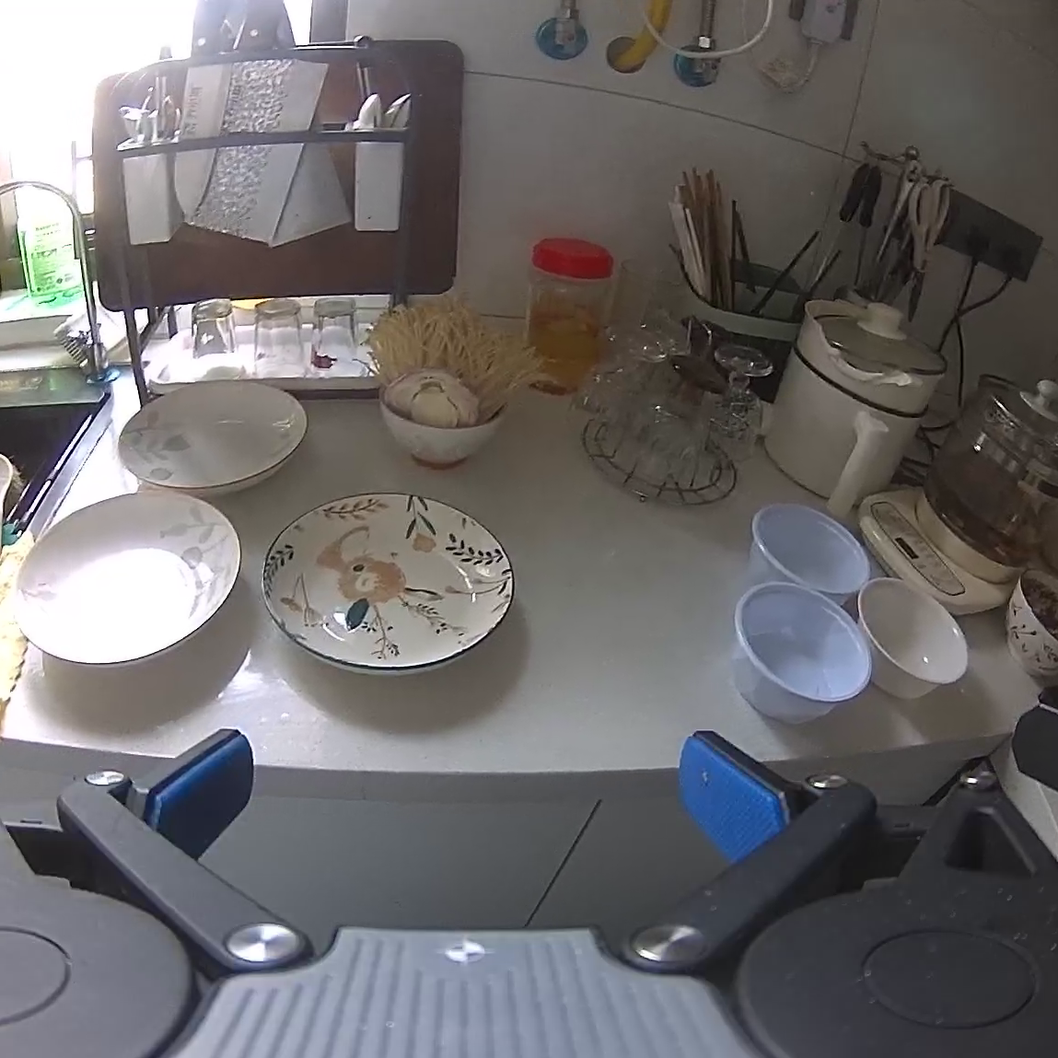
Q1. the floral plate located at (388,580) broader than 10 centimetres
True or false?
A1. True.

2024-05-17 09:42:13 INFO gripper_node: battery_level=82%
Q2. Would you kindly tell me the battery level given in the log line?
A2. The battery level given in the log line is 82%.

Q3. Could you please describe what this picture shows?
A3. The picture shows an open gripper in front of a pale kitchen counter with plates, bowls, glasses, a red-lidded jar, knives in a rack and small kitchen appliances.

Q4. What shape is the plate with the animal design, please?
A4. The plate with the animal design is round.

Q5. Depth to the dish rack located at (262,140), please. (in centimetres)
A5. Close to 50.8 centimetres.

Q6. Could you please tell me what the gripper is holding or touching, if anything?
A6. The gripper is open and isn't holding or touching anything.

